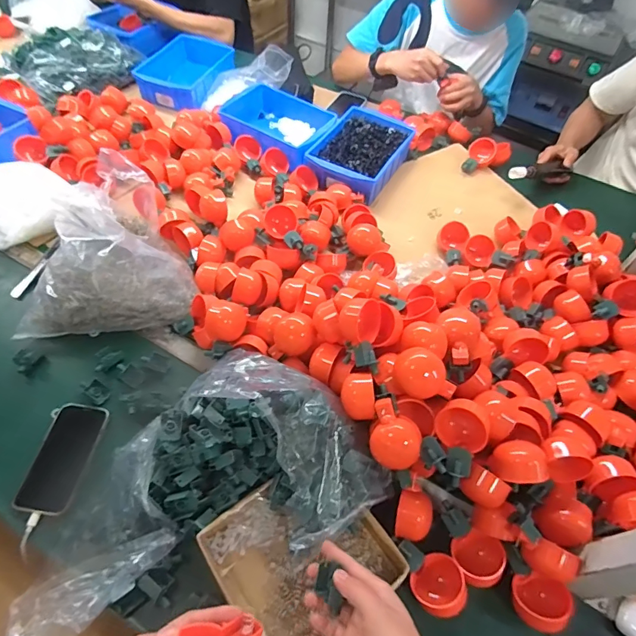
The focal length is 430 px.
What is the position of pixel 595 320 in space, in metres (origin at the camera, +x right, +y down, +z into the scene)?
(0.469, 0.005, 0.723)

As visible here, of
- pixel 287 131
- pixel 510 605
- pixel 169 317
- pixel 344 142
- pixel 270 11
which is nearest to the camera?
pixel 510 605

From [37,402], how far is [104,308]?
0.169m

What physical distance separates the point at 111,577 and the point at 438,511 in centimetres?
40.9

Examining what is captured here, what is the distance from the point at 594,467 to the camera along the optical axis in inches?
20.99

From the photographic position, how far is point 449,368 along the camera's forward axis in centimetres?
57.8

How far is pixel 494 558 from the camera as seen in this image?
536mm

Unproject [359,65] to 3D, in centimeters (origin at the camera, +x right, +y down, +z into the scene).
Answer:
(11.8, -71.1, 120.8)

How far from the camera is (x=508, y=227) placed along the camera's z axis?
2.856ft

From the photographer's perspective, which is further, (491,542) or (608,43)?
(608,43)

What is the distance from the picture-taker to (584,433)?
58.8 cm

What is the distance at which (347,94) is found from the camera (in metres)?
1.242

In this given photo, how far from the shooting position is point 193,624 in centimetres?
32.8

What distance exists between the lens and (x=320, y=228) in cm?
85.1

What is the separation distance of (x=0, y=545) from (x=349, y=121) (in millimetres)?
1088

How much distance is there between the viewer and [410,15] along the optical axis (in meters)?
1.116

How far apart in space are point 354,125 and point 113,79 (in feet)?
2.130

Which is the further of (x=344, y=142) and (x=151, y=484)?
(x=344, y=142)

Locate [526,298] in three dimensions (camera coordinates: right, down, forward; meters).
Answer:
(0.395, -0.037, 0.812)

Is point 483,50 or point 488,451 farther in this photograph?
point 483,50

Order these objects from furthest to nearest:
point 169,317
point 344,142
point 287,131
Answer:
point 287,131
point 344,142
point 169,317

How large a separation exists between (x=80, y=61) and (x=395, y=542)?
4.185 feet

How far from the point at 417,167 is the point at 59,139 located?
806 mm
